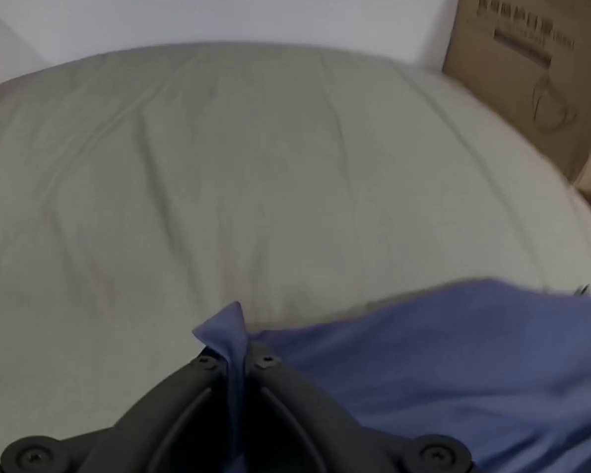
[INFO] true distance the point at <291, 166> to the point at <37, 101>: 0.48 metres.
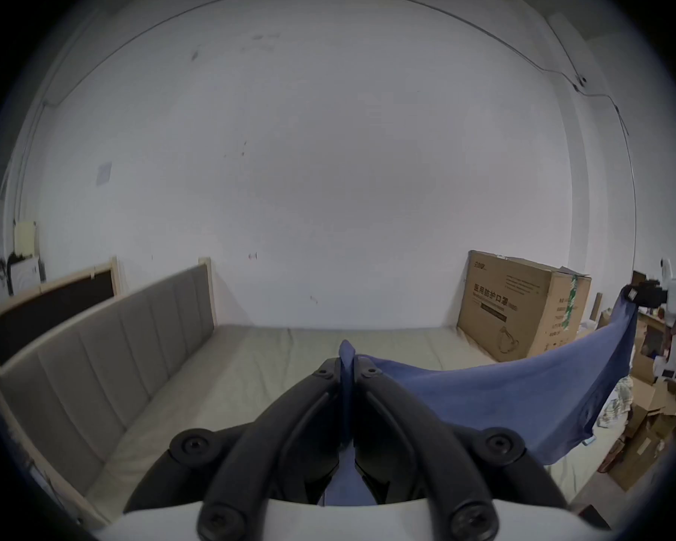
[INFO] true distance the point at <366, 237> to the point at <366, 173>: 0.34 metres.
